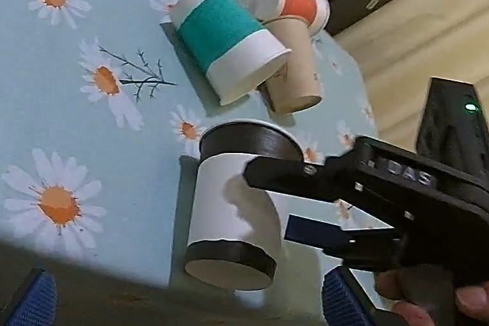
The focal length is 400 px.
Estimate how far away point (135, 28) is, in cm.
30.4
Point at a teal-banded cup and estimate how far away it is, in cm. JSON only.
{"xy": [238, 52], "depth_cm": 29.7}
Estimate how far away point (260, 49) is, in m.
0.295
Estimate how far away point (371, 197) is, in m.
0.190
